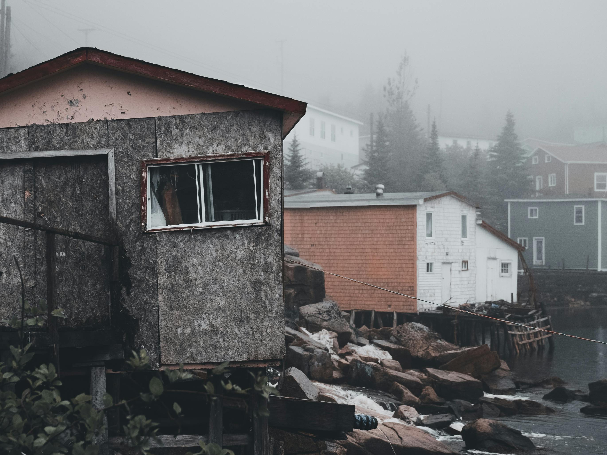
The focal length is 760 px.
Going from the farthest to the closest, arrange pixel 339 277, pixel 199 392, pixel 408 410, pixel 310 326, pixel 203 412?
pixel 339 277 → pixel 310 326 → pixel 408 410 → pixel 203 412 → pixel 199 392

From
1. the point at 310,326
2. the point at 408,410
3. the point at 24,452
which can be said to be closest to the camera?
the point at 24,452

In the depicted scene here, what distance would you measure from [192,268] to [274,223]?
111 cm

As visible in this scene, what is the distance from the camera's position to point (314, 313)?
26.3 meters

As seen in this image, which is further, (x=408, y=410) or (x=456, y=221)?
(x=456, y=221)

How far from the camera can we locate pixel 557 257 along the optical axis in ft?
200

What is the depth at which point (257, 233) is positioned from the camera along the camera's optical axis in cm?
893

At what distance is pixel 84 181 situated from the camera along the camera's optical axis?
30.1ft

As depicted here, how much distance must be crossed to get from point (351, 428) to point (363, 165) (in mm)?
66319

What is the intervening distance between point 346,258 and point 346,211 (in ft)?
6.74

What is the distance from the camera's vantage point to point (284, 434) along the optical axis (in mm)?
10794

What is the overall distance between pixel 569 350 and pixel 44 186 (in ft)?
107

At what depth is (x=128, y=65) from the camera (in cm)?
892

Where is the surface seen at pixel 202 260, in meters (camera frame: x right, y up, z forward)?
(-1.20, -0.40, 8.96)

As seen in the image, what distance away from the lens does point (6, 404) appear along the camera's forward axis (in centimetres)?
476

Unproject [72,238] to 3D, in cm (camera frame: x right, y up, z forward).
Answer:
(-282, -14, 911)

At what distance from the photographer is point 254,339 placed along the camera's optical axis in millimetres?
8887

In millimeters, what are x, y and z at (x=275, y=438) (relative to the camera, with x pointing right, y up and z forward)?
(-396, -2937, 10668)

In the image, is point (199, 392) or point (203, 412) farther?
point (203, 412)

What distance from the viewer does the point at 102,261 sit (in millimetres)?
9114

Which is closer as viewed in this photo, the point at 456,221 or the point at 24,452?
the point at 24,452

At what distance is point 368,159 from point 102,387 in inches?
2402

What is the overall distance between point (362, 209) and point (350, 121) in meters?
46.8
